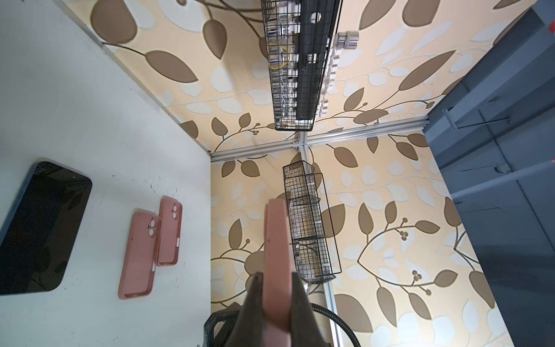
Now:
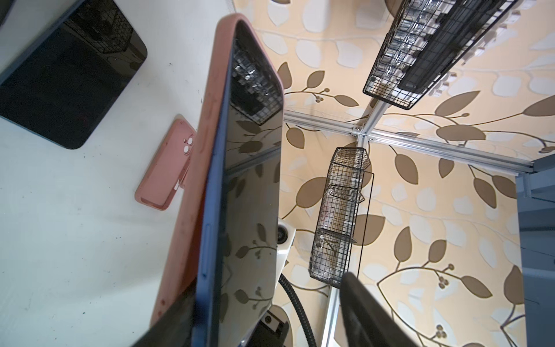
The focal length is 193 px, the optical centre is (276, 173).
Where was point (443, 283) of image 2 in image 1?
[404, 236]
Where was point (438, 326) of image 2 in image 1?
[413, 272]
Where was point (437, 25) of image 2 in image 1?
[295, 83]
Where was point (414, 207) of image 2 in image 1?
[362, 185]
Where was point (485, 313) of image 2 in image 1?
[440, 243]
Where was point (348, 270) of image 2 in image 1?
[330, 262]
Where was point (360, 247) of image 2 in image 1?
[333, 238]
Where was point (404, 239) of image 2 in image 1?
[364, 215]
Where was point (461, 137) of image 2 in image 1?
[372, 118]
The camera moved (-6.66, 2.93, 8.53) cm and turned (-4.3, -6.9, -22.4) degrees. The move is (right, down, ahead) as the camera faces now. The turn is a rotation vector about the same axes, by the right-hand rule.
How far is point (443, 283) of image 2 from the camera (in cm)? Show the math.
Match in image 1: (404, 236)
Lens distortion: small, but non-square pixels can throw off triangulation
Depth by eye ~ 59.4 cm
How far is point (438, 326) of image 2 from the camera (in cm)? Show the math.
Match in image 1: (413, 272)
Lens distortion: small, but non-square pixels can throw off triangulation
Depth by eye ~ 56.3 cm
